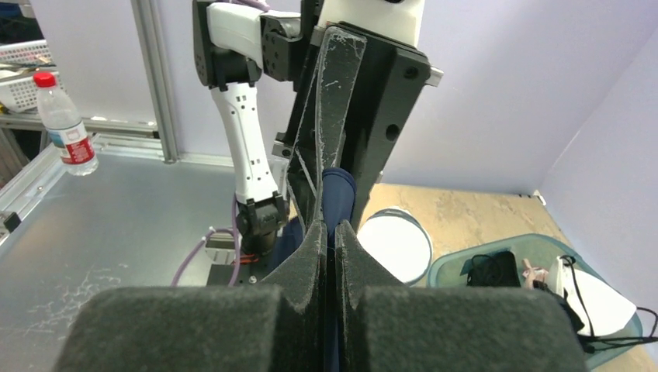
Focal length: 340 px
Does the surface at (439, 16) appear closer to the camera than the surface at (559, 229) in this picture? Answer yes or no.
Yes.
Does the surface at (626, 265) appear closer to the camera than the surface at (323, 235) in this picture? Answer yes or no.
No.
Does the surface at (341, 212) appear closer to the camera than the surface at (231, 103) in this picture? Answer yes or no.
Yes.
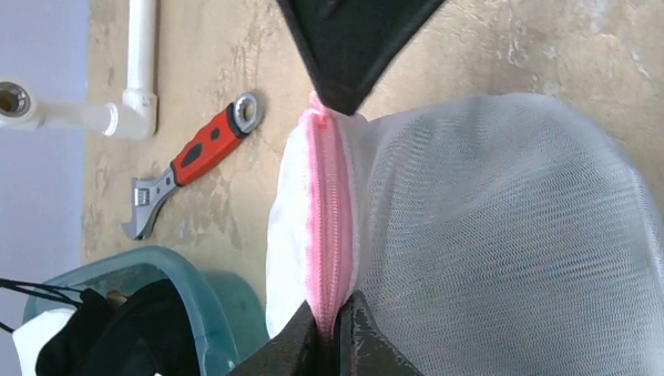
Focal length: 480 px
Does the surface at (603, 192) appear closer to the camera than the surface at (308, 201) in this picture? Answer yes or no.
No.
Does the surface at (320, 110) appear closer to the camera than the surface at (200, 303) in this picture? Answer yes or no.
Yes.
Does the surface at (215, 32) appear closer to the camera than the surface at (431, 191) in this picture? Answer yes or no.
No.
